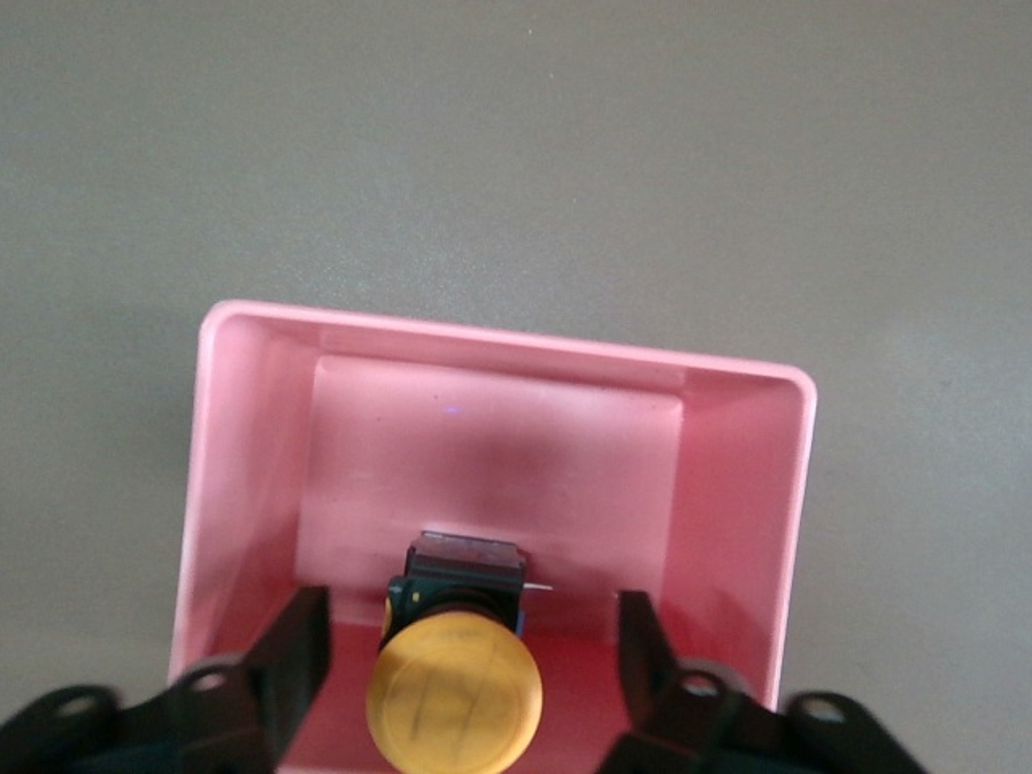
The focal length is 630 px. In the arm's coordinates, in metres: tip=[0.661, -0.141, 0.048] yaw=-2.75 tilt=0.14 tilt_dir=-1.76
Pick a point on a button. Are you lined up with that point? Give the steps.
Button: at (455, 699)
Going straight down, the gripper lands at: (479, 616)
Gap right in the picture ~ -0.006 m
Gap up in the picture ~ -0.006 m
Picture right, in the arm's axes = (cos(yaw), sin(yaw)) = (cos(-2.75), sin(-2.75)) = (-0.924, -0.382)
Picture up, in the arm's axes = (-sin(yaw), cos(yaw)) = (0.382, -0.924)
Move = gap right * picture right + gap up * picture up = -0.006 * (-0.924, -0.382) + (-0.006) * (0.382, -0.924) = (0.003, 0.008) m
Goal = tip + move = (0.661, -0.141) + (0.003, 0.008) = (0.664, -0.133) m
Distance to move = sqrt(0.003**2 + 0.008**2) = 0.009 m
Lined up (within 0.02 m)? 0.009 < 0.02, so yes
